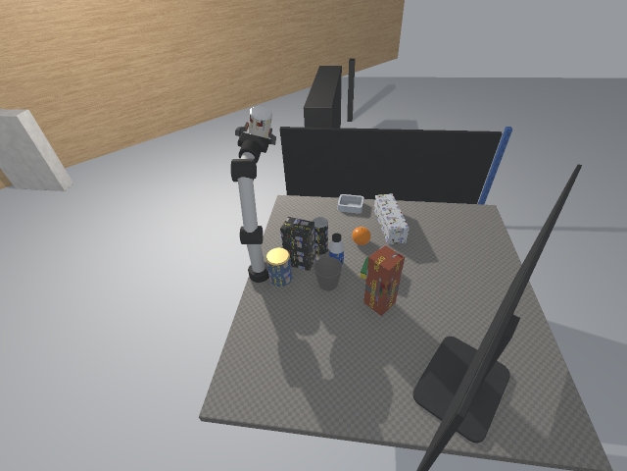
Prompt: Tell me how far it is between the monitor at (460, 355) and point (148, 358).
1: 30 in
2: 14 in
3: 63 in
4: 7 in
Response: 3: 63 in

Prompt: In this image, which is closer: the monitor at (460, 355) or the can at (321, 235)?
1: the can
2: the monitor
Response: 2: the monitor

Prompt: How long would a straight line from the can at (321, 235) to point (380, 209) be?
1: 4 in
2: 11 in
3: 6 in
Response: 2: 11 in

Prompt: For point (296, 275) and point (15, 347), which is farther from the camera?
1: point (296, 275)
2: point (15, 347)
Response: 2: point (15, 347)

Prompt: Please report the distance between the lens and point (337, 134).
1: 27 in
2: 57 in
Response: 2: 57 in

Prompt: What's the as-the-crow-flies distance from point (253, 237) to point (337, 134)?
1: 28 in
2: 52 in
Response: 1: 28 in

